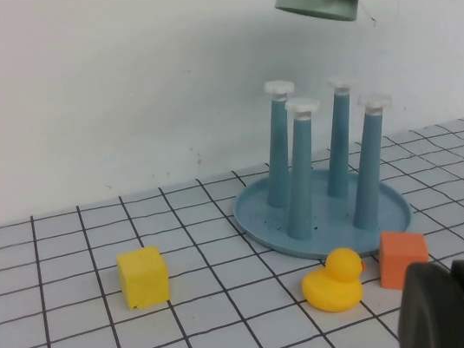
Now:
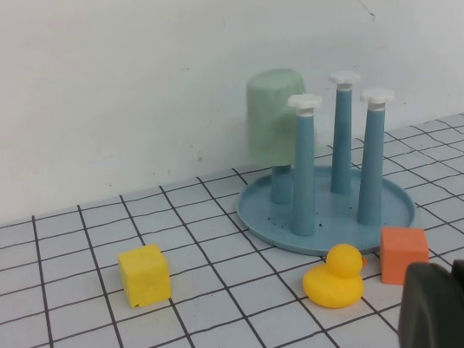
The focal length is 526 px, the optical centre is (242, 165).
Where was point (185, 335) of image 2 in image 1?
[183, 337]
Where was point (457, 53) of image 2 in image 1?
[457, 59]
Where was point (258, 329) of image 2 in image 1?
[257, 332]
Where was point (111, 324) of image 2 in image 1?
[109, 325]
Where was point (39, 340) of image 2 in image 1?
[36, 341]
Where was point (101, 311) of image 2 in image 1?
[99, 313]
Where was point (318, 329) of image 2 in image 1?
[317, 332]
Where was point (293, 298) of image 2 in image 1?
[292, 302]
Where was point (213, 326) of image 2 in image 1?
[212, 329]
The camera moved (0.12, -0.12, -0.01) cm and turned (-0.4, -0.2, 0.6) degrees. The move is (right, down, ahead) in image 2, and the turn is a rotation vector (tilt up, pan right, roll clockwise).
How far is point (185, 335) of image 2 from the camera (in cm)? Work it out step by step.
Same point in image 1: (183, 337)
Lens distortion: small
Without the rotation = (183, 337) rotated by (0.4, 0.2, -0.6) degrees = (187, 333)
Shift in x = 187 - 185 = 2 px, too small to triangulate
Estimated depth: about 40.1 cm
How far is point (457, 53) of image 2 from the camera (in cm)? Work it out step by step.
Same point in image 1: (457, 59)
Lens distortion: small
Without the rotation = (457, 59) rotated by (0.4, 0.2, -0.6) degrees = (458, 53)
Shift in x = 458 - 457 = 1 px, too small to triangulate
Estimated depth: about 77.7 cm
